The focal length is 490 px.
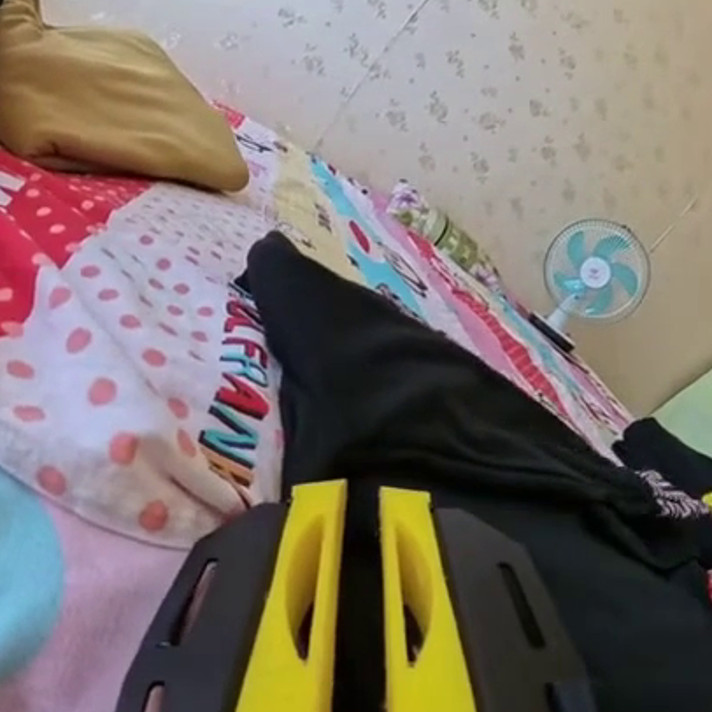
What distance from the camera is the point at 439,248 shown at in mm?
1674

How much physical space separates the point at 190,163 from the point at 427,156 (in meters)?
1.439

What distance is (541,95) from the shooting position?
168.2cm

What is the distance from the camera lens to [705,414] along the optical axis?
2191 mm

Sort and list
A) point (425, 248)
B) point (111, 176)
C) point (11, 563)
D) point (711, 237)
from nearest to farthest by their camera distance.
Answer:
1. point (11, 563)
2. point (111, 176)
3. point (425, 248)
4. point (711, 237)

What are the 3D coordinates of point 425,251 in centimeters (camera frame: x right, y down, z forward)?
(20.3, -31.8, 150.0)

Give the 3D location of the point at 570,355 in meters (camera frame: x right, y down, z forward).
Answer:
(0.823, -0.034, 1.834)

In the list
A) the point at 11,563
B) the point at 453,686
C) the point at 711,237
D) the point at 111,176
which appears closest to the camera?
the point at 453,686

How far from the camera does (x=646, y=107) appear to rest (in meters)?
1.720

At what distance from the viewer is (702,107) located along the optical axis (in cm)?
171.7

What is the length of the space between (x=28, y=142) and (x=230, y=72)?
144.2 cm

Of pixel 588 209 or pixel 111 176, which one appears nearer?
pixel 111 176

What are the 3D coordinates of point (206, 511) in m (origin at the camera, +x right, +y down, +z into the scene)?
(-0.048, 0.047, 0.147)

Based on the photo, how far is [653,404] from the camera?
2429mm

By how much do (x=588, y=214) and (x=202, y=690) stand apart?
2196 mm

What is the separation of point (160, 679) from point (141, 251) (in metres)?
0.270

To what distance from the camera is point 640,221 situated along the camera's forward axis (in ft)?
6.414

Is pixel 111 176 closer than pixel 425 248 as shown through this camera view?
Yes

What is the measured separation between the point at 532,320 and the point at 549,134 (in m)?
0.722

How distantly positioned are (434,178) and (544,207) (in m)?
0.463

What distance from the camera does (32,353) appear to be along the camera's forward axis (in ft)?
0.479

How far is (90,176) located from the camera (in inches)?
15.38
